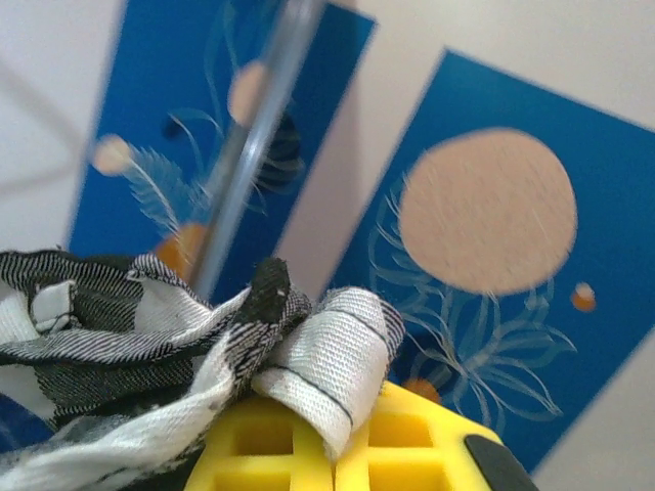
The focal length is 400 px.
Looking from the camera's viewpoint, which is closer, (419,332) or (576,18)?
(576,18)

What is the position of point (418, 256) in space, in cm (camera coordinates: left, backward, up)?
(-14.0, -62.5, -1.8)

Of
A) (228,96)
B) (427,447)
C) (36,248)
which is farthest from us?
(228,96)

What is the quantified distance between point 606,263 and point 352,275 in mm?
359

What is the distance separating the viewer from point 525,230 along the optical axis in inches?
22.01

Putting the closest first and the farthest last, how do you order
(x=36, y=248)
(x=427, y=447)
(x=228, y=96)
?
1. (x=427, y=447)
2. (x=36, y=248)
3. (x=228, y=96)

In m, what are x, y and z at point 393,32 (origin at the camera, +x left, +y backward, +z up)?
(-0.098, -0.599, 0.319)

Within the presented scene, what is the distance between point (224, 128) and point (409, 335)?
448 mm

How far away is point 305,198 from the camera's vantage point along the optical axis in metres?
0.695

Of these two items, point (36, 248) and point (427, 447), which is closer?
point (427, 447)

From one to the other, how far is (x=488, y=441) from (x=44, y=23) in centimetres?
48.9

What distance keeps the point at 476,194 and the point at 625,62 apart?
0.765 feet

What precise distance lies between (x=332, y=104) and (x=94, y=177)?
1.198ft

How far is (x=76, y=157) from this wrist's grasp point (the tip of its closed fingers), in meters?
0.499

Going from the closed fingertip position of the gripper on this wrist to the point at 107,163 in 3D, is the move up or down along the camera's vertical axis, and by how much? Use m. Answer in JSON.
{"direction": "up", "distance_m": 0.139}

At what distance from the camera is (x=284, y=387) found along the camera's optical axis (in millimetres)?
64

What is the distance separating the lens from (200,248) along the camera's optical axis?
30.02 inches

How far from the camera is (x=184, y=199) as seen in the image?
661mm

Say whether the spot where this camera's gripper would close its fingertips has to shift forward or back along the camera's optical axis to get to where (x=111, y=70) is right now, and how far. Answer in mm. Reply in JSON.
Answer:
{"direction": "forward", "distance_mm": 355}

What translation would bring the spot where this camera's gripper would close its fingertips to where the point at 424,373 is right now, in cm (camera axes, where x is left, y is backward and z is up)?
(-15.2, -54.8, -17.1)

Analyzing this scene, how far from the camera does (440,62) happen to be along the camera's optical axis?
57.9 cm

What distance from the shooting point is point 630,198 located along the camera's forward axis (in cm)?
50.5

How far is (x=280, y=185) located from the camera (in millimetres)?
711

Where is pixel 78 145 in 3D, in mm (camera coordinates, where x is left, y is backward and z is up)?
(290, -464, 115)

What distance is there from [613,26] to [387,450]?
0.628 meters

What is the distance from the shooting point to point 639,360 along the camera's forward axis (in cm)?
52.0

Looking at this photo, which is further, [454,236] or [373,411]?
[454,236]
